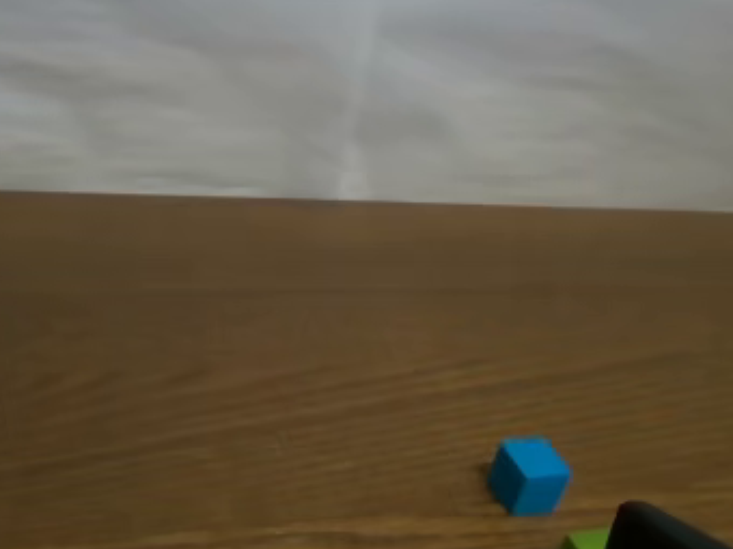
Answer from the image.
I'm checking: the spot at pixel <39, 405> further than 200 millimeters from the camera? yes
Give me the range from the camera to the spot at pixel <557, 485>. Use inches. 14.2
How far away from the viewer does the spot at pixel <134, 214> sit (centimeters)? 58.0
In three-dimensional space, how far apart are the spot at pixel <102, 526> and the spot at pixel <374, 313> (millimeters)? 265
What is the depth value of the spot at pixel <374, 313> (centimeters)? 51.5
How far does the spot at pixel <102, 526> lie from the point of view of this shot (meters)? 0.295
